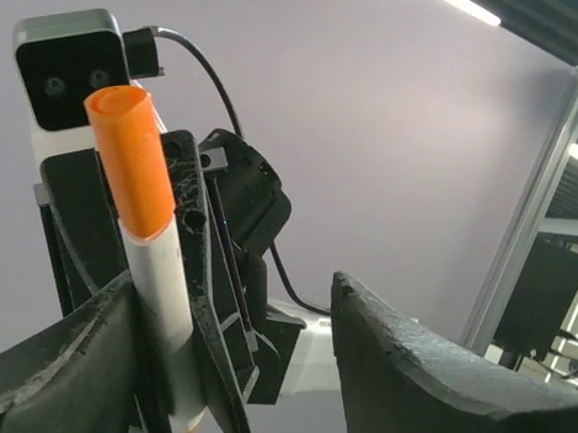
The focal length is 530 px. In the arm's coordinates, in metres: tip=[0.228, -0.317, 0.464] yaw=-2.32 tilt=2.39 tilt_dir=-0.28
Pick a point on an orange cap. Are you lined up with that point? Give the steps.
Orange cap: pixel (119, 107)
Where the gripper would land if it went straight down: (219, 329)
Gap right in the image ~ -0.035 m
Gap up in the image ~ -0.052 m (measured in the arm's xy plane; from this camera angle, the point appears above the landing spot)
Image right, in the arm's axes = (cos(yaw), sin(yaw)) = (cos(-2.32), sin(-2.32)) = (-0.681, -0.732)
Image up, in the arm's axes = (-sin(yaw), cos(yaw)) = (0.732, -0.681)
Move = gap right * image right + gap up * image up = -0.035 * (-0.681, -0.732) + (-0.052) * (0.732, -0.681) = (-0.014, 0.061) m
New position = tip + move = (0.228, -0.317) + (-0.014, 0.061) = (0.214, -0.256) m
Distance to move = sqrt((-0.014)**2 + 0.061**2) = 0.063 m
Lined up (within 0.02 m)? 0.063 >= 0.02, so no
